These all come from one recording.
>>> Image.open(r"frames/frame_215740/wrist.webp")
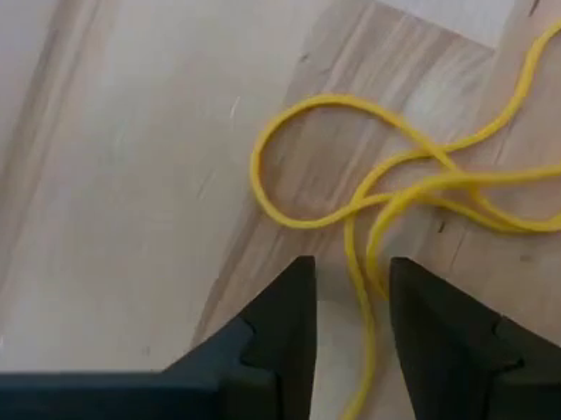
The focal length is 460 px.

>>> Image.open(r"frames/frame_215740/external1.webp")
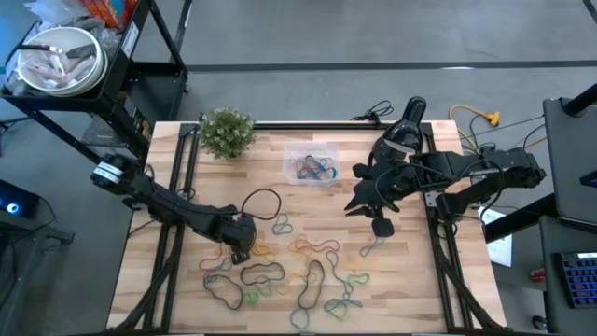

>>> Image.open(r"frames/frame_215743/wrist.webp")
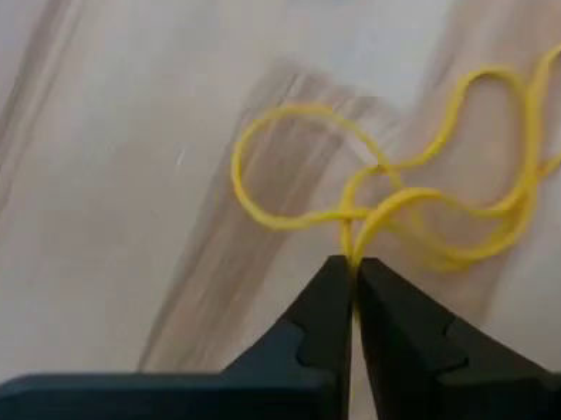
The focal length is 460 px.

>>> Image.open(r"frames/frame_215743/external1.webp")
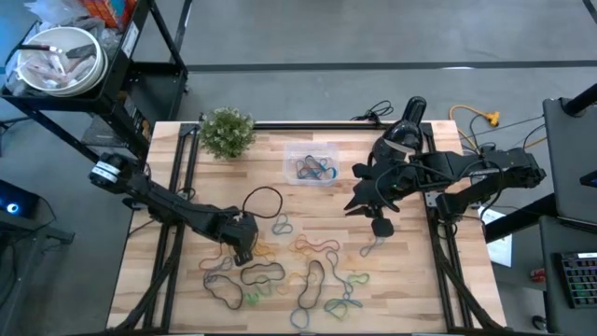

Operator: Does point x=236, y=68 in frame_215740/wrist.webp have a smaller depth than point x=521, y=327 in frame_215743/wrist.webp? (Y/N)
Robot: Y.
